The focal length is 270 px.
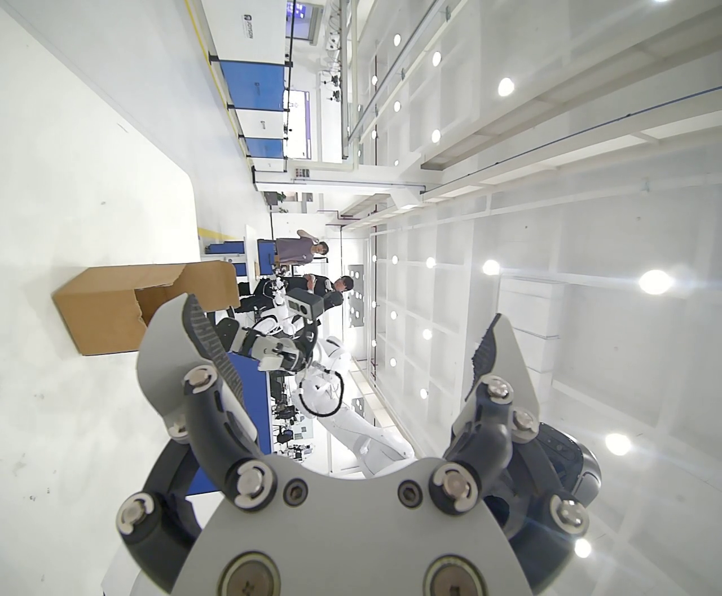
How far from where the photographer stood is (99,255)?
34.6cm

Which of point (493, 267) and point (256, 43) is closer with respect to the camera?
point (256, 43)

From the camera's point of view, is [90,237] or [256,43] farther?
[256,43]

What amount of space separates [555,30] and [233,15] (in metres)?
3.699

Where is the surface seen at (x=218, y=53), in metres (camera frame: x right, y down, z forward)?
(-1.748, -3.314, 3.312)

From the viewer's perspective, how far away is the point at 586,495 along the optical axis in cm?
48.2

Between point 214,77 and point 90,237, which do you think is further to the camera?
point 214,77

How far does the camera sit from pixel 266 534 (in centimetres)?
5.1

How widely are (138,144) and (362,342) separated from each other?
7957mm

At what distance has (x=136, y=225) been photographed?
443 mm

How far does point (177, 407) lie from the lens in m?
0.081

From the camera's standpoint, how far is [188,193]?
69.6 cm

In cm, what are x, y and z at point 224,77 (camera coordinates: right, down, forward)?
(-187.3, -336.6, 378.0)

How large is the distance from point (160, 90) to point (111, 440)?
9.336 feet

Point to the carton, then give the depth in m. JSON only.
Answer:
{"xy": [114, 317], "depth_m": 0.287}

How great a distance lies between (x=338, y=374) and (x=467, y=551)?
466 mm

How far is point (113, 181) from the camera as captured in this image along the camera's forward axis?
0.380 metres

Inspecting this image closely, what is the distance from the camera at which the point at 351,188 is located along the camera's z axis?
5.972m
